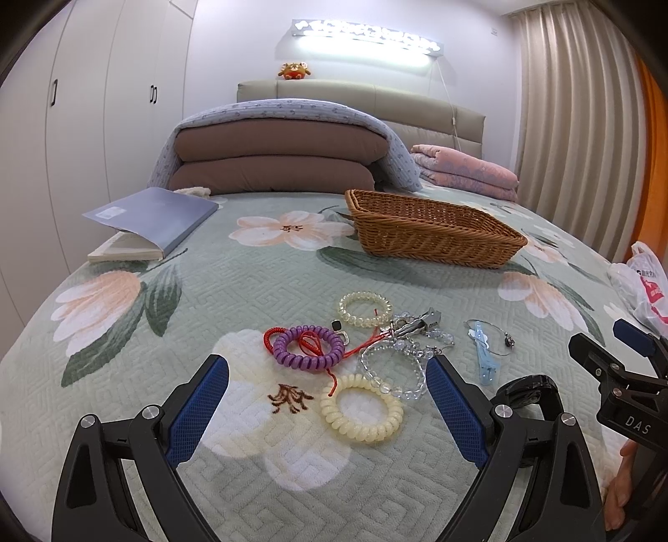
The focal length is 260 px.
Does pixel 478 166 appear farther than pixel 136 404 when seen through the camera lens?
Yes

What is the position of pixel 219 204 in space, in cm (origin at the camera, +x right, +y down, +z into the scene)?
(-27.3, -20.2, 57.8)

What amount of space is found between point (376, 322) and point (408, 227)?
0.138 meters

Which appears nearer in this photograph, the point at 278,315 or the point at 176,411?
the point at 176,411

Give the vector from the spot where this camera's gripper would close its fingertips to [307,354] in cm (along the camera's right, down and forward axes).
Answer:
(-1.7, 1.9, 6.2)

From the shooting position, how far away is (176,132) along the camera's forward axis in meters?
0.557

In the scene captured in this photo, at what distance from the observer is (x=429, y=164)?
1.264m

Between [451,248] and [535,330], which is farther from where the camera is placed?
[451,248]

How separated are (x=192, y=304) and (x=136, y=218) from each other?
243mm

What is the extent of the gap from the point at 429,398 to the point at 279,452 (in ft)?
0.362

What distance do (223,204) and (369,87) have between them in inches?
61.95

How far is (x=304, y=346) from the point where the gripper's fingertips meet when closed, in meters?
0.071

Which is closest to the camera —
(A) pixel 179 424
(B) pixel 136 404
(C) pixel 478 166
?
(A) pixel 179 424

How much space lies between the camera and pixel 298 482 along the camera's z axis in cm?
11.1

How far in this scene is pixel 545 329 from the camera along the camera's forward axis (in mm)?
230

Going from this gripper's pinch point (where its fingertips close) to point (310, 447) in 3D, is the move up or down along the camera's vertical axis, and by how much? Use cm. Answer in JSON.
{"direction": "down", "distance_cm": 6.2}

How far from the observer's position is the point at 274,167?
0.658m

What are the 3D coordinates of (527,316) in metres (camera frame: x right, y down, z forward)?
(0.249, 0.040, 0.252)

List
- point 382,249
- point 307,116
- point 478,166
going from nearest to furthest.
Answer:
point 382,249, point 307,116, point 478,166

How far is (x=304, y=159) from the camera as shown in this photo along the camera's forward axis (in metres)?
0.672

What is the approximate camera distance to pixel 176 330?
7.96 inches

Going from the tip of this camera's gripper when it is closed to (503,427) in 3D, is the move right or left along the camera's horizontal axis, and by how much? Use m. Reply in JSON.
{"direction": "right", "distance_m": 0.053}

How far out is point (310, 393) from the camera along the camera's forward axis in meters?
0.166

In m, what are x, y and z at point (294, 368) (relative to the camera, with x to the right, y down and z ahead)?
(-0.025, 0.060, 0.178)

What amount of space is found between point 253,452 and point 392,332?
0.151 meters

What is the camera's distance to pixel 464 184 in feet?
3.989

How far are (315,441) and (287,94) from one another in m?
1.910
